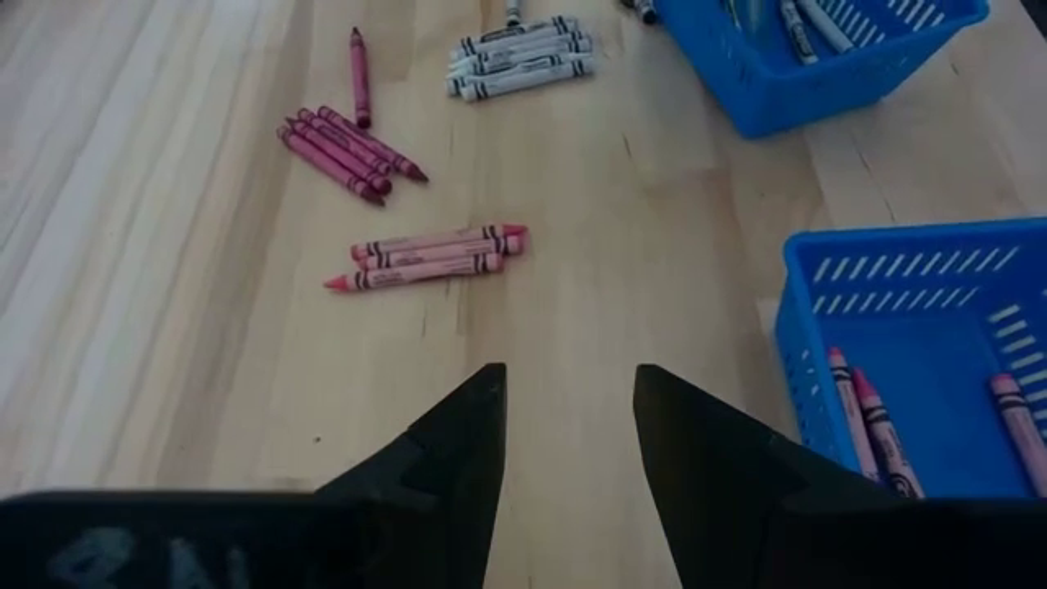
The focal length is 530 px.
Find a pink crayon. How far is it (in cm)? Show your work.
Pixel: (481, 264)
Opposite edges: (324, 286), (503, 261)
Apparent span = sqrt((503 - 324)^2 + (286 - 261)^2) = 181 px
Real span: about 9.2 cm
Depth = focal length * real span / apparent span = 530 * 9.2 / 181 = 26.9 cm
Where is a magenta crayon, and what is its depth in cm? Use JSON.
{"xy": [1011, 406], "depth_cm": 21.1}
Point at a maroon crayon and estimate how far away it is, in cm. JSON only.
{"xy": [404, 166], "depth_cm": 29.7}
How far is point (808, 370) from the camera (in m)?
0.192
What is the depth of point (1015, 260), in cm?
20.6
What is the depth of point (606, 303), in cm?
25.6
